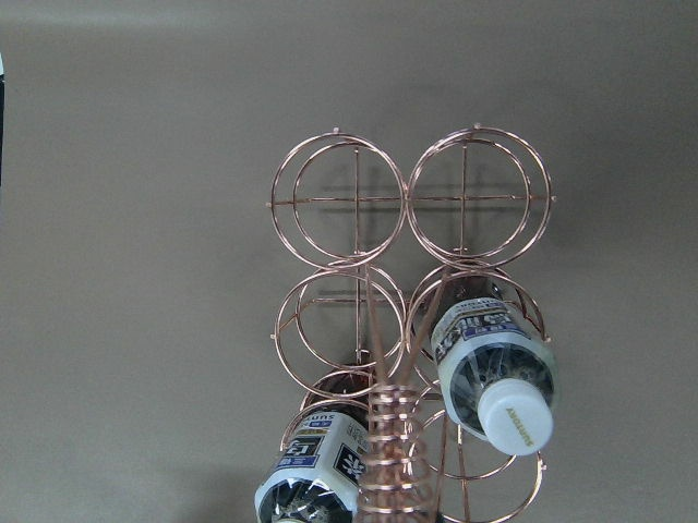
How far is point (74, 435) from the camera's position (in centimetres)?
48.1

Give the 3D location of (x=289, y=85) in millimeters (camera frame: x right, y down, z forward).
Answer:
(-50, -151, 427)

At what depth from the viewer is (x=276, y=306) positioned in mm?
447

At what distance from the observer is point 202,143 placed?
441 millimetres

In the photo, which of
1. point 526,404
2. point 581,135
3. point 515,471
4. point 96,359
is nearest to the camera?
point 526,404

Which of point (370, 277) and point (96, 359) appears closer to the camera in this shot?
point (370, 277)

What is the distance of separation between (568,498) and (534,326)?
15.8 centimetres

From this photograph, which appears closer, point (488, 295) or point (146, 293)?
point (488, 295)

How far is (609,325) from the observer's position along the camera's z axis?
414 millimetres

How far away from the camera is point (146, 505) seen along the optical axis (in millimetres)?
479

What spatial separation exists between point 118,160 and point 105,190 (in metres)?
0.029

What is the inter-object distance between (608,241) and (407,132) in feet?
0.605

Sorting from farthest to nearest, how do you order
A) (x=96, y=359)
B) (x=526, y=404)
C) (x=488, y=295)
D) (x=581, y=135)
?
(x=96, y=359)
(x=581, y=135)
(x=488, y=295)
(x=526, y=404)

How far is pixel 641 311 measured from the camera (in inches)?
16.14

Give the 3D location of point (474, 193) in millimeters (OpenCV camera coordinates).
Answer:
(103, -59, 418)

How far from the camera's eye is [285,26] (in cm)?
42.3

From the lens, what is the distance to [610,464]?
0.424 meters

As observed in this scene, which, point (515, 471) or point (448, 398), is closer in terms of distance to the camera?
point (448, 398)

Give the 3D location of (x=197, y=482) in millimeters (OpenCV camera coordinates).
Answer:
(-141, 202, 470)

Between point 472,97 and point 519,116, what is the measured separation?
4.0cm

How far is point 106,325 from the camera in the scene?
0.467 metres

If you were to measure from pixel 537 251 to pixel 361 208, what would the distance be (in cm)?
14.9

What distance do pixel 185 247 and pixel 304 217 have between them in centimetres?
11.1
